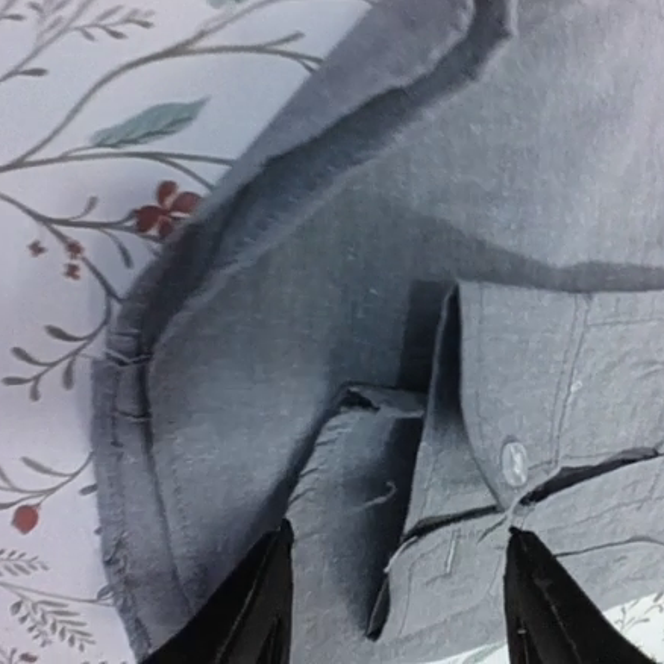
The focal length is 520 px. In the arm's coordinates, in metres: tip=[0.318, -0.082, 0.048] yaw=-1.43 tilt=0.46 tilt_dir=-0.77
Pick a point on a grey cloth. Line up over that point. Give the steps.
Grey cloth: pixel (564, 220)
Where the gripper would land: (339, 460)
Error right in the picture ≈ 0.072 m
Error up in the picture ≈ 0.062 m
Picture right, in the arm's axes = (cos(yaw), sin(yaw)) = (cos(-1.43), sin(-1.43)) = (0.140, -0.990)
Picture up, in the arm's axes = (-sin(yaw), cos(yaw)) = (0.990, 0.140)
Move = error right · picture right + error up · picture up = 0.072 · (0.140, -0.990) + 0.062 · (0.990, 0.140) = (0.071, -0.063) m
New position = tip + move = (0.318, -0.082) + (0.071, -0.063) = (0.389, -0.145) m
Distance to move = √(0.071² + (-0.063)²) = 0.095 m
Already lined up (within 0.02 m)? 0.095 ≥ 0.02, so no
